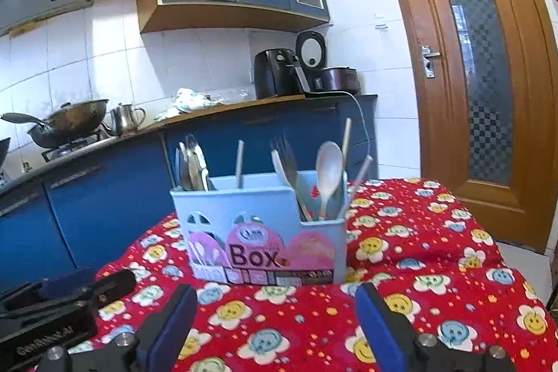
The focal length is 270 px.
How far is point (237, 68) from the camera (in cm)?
133.7
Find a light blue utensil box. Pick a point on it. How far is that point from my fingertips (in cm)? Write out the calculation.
Where the fingertips would meet: at (276, 290), depth ≈ 12.9 cm
Light blue utensil box: at (248, 234), depth ≈ 26.5 cm
Forward = object depth − fingertip depth = 26.5 − 12.9 = 13.6 cm
Right of the fingertips ≈ -2.7 cm
Down from the fingertips ≈ -1.9 cm
Distance = √(forward² + right² + down²) = √(13.6² + (-2.7)² + (-1.9)²) = 14.0 cm
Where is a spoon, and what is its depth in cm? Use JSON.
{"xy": [330, 158], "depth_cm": 27.4}
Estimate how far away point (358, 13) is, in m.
1.189
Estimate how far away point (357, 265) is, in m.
0.314
